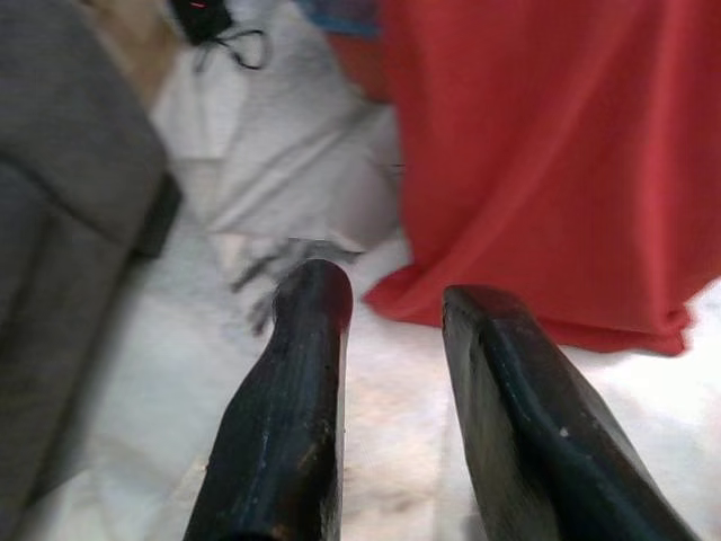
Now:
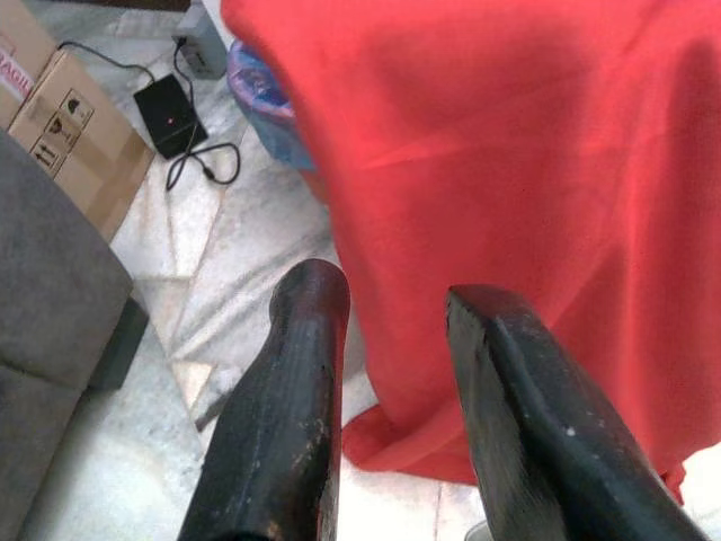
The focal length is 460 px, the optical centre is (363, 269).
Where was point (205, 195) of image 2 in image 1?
[234, 81]
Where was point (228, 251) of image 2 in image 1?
[258, 134]
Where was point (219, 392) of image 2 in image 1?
[253, 259]
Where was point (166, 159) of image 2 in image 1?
[193, 46]
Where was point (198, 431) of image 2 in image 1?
[235, 292]
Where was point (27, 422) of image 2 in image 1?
[83, 267]
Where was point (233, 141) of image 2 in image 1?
[261, 28]
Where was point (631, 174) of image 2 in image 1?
out of view
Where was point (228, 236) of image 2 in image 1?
[258, 119]
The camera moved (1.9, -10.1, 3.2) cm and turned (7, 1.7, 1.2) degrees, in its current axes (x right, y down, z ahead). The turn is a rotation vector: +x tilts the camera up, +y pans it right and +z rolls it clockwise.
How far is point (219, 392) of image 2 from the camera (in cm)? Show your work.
Same point in image 1: (253, 259)
Lens distortion: small
With the camera's turn undone = (253, 259) rotated by (-7, -1.7, -1.2) degrees = (238, 318)
Disparity in y = 318 − 392 = -74 px
Pixels from centre = 318 − 269 = 49 px
Depth = (focal length × move down − pixels from centre × move ahead) ÷ disparity = (460 × (-10.1) − 49 × 3.2) ÷ (-74) = (-4646 − 156.8) ÷ (-74) = -4802.8 ÷ (-74) = 64.9 cm
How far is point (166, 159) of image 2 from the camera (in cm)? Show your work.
Same point in image 1: (193, 46)
Lens distortion: small
With the camera's turn undone = (193, 46) rotated by (-7, -1.7, -1.2) degrees = (182, 113)
Disparity in y = 113 − 159 = -46 px
Pixels from centre = 113 − 269 = -156 px
Depth = (focal length × move down − pixels from centre × move ahead) ÷ disparity = (460 × (-10.1) − (-156) × 3.2) ÷ (-46) = (-4646 − (-499.2)) ÷ (-46) = -4146.8 ÷ (-46) = 90.1 cm
